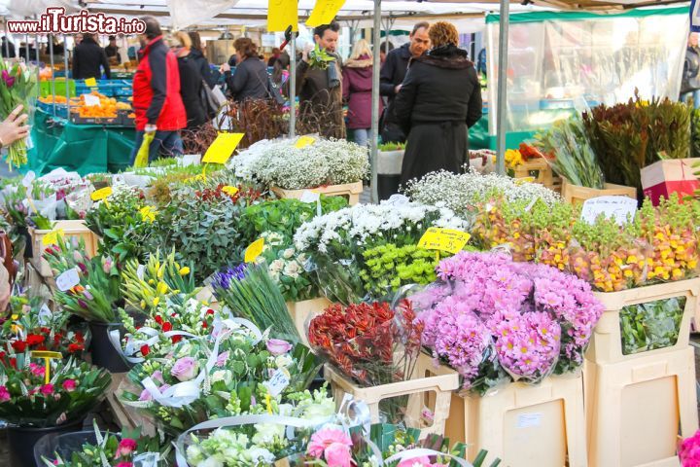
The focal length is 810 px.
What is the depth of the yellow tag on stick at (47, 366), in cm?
297.3
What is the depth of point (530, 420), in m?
2.371
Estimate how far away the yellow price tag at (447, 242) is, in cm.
271.5
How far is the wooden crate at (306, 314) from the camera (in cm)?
296.9
